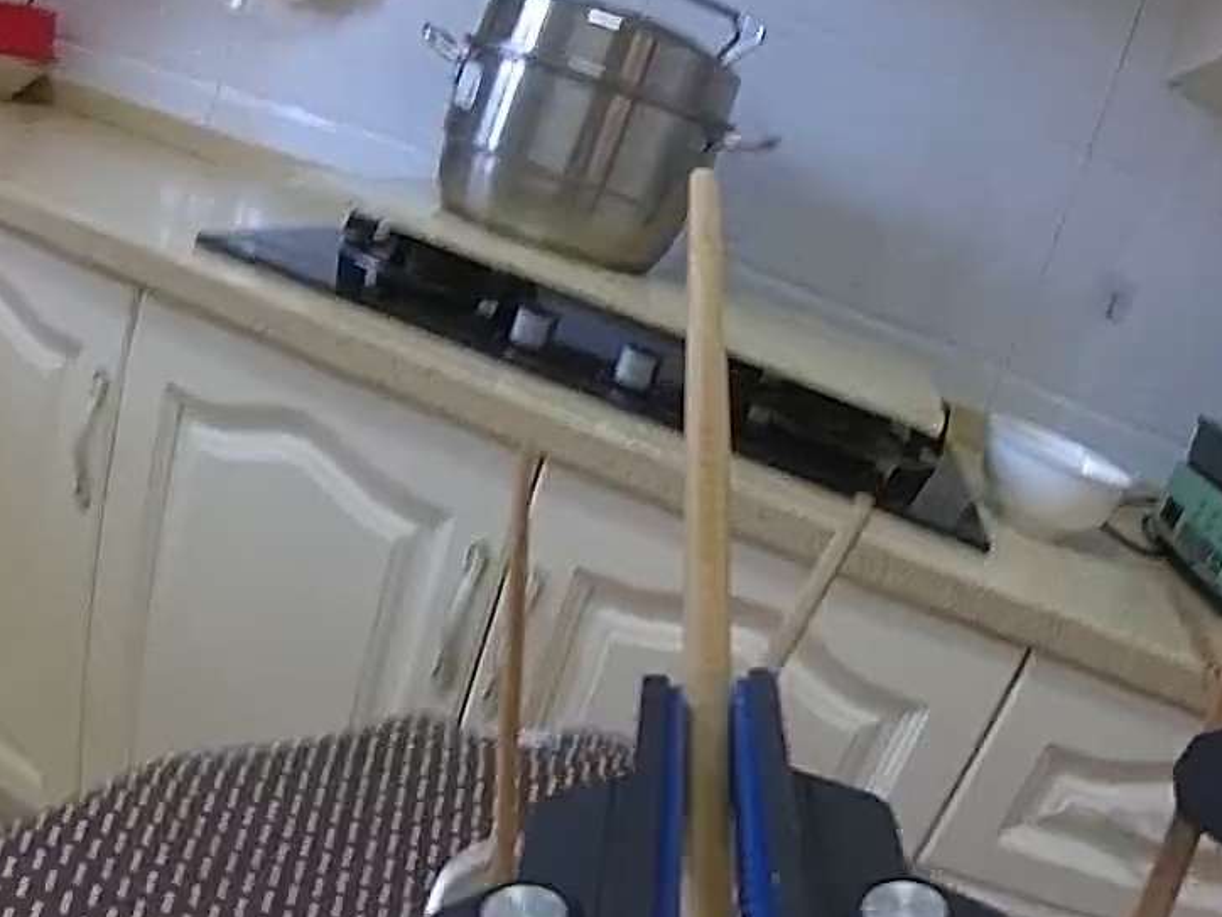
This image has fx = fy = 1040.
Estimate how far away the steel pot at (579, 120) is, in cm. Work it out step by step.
True size: about 28.9 cm
Edges: (443, 145), (730, 113)
Apparent size = sqrt((730 - 443)^2 + (145 - 113)^2) = 289 px
Depth = focal length * true size / apparent size = 1040 * 28.9 / 289 = 104.0 cm
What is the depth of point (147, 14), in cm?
137.8
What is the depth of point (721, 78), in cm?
100.8
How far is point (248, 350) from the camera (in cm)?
82.7
